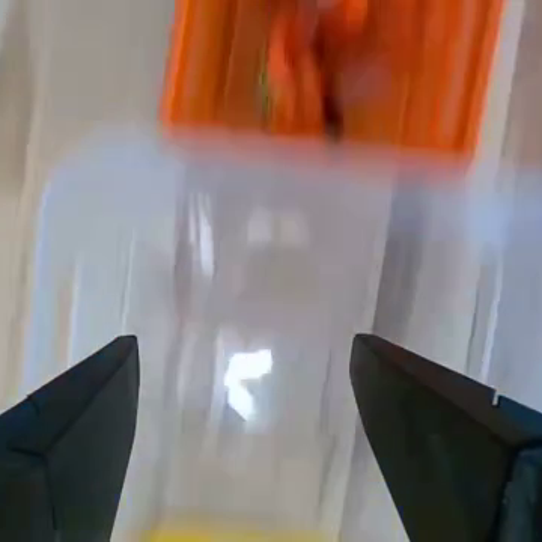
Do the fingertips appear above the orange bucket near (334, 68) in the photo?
No.
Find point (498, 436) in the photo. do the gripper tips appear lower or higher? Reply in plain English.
In the photo, the gripper tips appear higher than point (498, 436).
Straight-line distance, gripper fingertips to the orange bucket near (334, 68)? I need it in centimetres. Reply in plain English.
Distance from the fingertips to the orange bucket near (334, 68): 14.5 centimeters.
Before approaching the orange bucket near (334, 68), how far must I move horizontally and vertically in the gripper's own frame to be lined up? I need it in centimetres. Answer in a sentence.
Move the gripper 4.1 centimeters to the right and 6.4 centimeters up.
